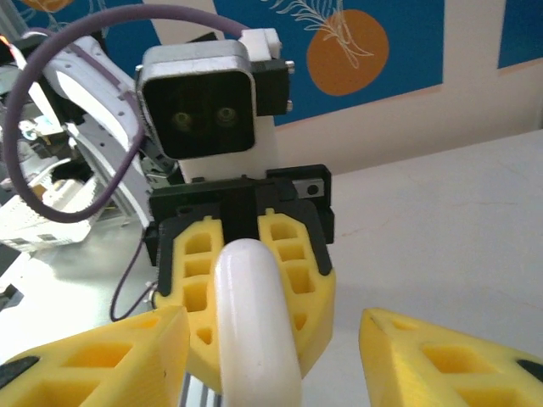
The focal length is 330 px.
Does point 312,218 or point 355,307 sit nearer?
point 312,218

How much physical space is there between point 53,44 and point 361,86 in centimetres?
64.4

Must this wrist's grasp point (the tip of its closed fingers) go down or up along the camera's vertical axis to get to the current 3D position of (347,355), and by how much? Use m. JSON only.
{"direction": "down", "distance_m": 0.164}

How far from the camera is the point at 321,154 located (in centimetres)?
79.5

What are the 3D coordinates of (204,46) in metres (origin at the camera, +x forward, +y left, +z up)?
(0.124, 0.024, 0.059)

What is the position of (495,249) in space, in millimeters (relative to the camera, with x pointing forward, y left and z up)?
(495, -339, -69)

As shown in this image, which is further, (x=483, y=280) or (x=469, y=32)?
(x=469, y=32)

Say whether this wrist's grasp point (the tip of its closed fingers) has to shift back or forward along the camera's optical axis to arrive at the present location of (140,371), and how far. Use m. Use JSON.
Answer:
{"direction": "back", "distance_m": 0.032}

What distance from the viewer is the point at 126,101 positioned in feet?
1.05

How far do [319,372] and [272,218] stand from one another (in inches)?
13.97

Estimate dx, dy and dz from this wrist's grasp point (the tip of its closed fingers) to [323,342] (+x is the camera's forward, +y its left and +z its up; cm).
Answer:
(2.5, -1.8, -1.6)

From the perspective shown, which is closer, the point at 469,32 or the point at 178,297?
the point at 178,297

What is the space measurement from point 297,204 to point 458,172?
0.63 metres

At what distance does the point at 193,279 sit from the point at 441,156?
2.377 feet

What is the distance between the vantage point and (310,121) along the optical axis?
0.74m

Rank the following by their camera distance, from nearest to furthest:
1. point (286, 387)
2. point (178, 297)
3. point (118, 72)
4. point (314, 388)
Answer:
point (286, 387) → point (178, 297) → point (118, 72) → point (314, 388)

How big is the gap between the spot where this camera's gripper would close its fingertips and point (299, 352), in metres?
0.02

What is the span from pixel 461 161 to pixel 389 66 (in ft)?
0.81

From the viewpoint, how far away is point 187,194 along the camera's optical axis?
0.16m

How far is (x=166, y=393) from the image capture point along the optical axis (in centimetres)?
7.6

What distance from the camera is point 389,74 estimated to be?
686 mm

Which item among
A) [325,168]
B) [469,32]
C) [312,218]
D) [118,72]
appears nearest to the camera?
[312,218]

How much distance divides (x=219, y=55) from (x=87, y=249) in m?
0.81

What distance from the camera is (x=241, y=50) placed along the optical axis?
125 mm

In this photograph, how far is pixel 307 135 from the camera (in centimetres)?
76.5

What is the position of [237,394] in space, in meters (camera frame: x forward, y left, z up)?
(0.084, 0.008, -0.048)

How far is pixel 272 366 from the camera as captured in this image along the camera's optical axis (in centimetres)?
8.4
